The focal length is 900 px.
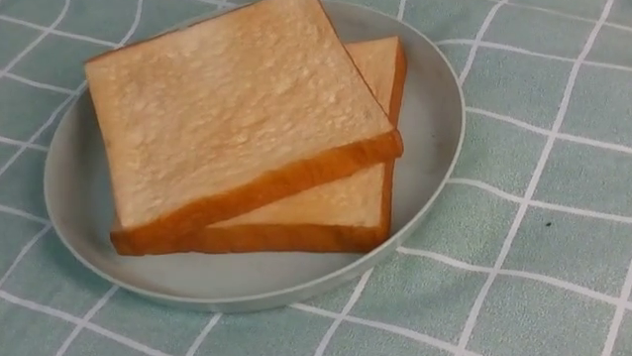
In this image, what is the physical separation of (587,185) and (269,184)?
0.427 feet

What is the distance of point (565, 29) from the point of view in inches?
16.82

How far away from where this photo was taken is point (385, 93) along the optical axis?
397 millimetres

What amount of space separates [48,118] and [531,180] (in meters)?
0.242

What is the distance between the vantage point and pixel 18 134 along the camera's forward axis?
0.453 m

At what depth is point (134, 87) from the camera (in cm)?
40.3

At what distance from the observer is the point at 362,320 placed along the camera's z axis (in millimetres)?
338

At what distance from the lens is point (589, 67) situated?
0.408 metres

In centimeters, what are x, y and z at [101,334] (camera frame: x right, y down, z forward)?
(-8.5, 6.2, 35.5)

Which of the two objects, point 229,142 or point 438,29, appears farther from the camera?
point 438,29

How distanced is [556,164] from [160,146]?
166 millimetres

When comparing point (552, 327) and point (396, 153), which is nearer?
point (552, 327)

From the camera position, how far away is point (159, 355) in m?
0.344

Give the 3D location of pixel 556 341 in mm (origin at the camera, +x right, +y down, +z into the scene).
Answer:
(86, 59, 319)

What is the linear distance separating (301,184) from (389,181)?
3.8cm

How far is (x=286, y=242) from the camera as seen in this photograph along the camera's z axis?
1.187ft

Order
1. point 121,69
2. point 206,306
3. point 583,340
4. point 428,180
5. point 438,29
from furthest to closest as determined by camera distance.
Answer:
point 438,29
point 121,69
point 428,180
point 206,306
point 583,340
